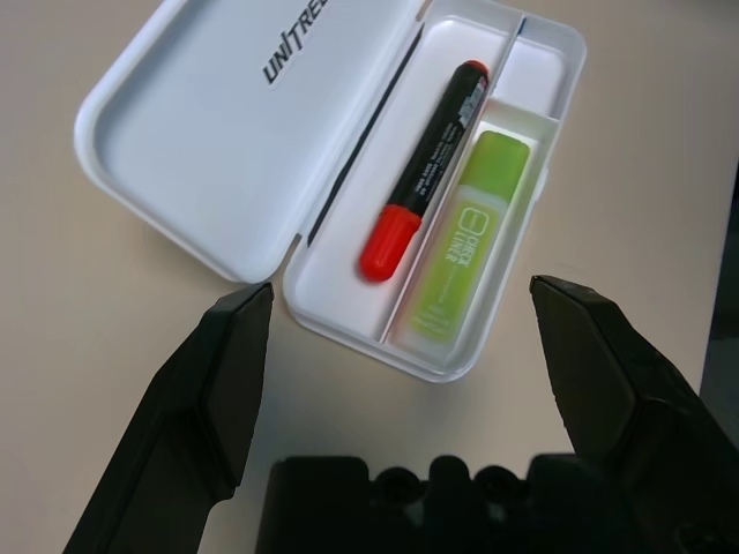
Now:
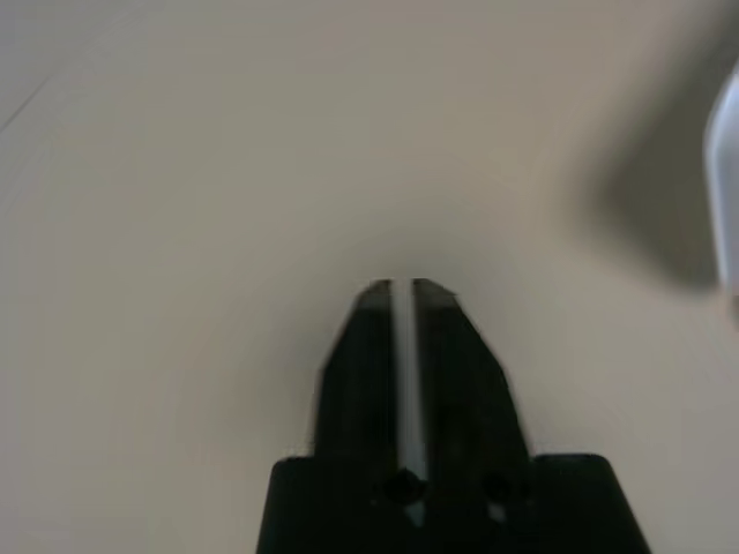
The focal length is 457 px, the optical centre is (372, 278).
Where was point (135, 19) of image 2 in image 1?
out of view
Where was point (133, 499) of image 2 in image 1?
out of view
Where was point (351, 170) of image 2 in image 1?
out of view
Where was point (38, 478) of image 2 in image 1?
out of view
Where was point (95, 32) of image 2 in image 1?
out of view
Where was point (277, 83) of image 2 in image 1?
out of view
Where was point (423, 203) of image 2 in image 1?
out of view
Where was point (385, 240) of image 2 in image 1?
out of view
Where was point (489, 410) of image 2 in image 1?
on the gripper
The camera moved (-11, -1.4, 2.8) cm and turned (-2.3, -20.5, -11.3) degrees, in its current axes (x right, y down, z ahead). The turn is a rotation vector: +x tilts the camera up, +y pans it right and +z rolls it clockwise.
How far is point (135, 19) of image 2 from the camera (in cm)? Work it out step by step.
In image 1: out of view, so can't triangulate
Depth by eye ≈ 30.7 cm
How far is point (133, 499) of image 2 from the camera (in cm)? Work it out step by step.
In image 1: out of view, so can't triangulate
Depth by eye ≈ 19.5 cm
